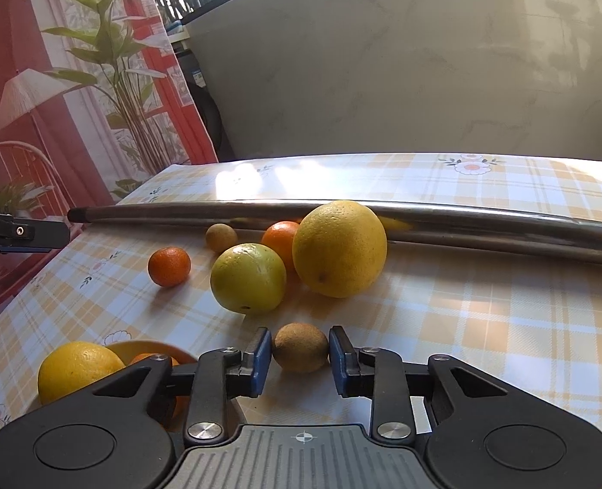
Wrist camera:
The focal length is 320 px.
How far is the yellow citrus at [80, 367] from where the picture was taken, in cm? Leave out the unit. 13.4
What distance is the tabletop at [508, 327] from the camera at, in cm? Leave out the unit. 14.2
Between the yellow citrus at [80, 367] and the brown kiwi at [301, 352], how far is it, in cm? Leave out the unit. 12.1
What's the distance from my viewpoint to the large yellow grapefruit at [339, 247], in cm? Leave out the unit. 17.1
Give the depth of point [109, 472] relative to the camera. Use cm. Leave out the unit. 3.8
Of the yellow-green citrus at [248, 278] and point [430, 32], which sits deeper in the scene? point [430, 32]
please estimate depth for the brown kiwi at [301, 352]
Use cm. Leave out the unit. 12.9
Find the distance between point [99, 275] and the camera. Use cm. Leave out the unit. 32.9
